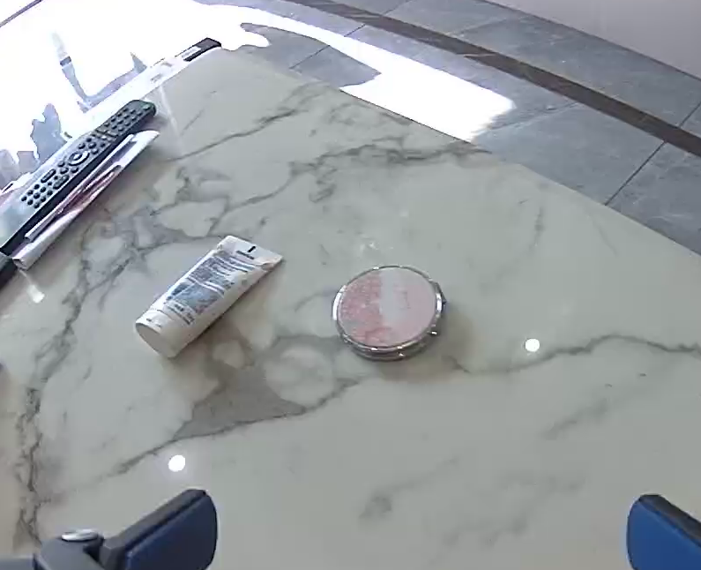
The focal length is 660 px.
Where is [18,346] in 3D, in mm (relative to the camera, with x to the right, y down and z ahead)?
(-285, 45, 508)

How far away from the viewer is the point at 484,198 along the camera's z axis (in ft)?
1.67

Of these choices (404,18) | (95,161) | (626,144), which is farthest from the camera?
(404,18)

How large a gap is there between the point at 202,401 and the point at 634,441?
282 mm

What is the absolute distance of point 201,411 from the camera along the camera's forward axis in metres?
0.43

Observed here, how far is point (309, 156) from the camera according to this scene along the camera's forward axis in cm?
57.9

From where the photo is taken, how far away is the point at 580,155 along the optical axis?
1118 millimetres

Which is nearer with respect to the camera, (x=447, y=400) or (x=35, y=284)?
(x=447, y=400)

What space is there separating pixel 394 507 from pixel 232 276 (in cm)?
22.3

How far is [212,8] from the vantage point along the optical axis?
6.032ft

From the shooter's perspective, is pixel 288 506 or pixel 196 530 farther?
pixel 288 506

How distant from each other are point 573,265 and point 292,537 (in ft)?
0.88

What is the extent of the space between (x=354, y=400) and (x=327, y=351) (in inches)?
1.75

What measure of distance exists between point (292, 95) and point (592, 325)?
0.39 m

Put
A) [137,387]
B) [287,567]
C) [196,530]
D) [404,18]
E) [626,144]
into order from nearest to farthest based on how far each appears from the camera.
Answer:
[196,530]
[287,567]
[137,387]
[626,144]
[404,18]

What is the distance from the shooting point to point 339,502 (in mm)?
370

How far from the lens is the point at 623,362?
0.39 m

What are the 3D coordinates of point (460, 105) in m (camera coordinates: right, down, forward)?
(0.214, -0.365, 1.277)

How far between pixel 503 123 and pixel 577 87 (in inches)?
7.55

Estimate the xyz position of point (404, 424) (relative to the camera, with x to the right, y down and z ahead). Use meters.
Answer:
(0.032, 0.085, 0.394)

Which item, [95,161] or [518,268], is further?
[95,161]

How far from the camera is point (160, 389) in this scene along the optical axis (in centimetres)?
45.0

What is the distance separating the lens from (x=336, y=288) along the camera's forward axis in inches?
18.62
